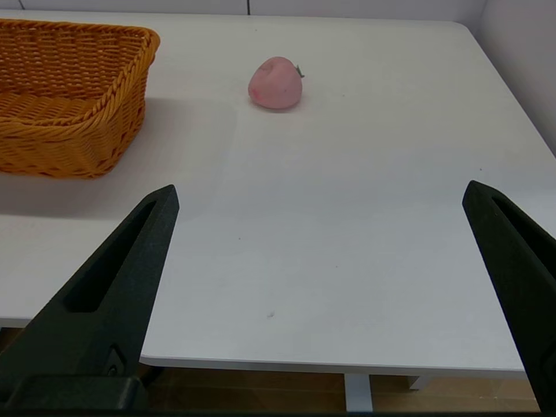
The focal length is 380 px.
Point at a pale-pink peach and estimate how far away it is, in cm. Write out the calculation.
Location: (274, 83)
Edge pixels: (272, 110), (279, 57)
Apparent span = sqrt((279 - 272)^2 + (110 - 57)^2) = 53 px
Actual span ≈ 5.8 cm
Distance from the camera = focal length * actual span / apparent span = 380 * 5.8 / 53 = 41.6 cm
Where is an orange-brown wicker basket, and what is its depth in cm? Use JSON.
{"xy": [24, 92], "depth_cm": 43.0}
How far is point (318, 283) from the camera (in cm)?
27.2
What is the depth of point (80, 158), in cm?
31.2
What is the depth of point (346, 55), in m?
0.506
